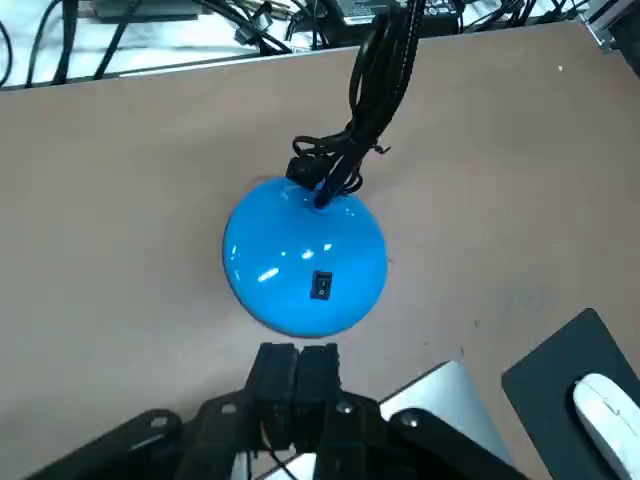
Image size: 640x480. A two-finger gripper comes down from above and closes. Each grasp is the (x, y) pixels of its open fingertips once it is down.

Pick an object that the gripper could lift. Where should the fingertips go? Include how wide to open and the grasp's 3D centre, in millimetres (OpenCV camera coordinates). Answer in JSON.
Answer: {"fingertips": [[292, 287], [338, 294]], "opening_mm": 37, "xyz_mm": [-6, 36, 297]}

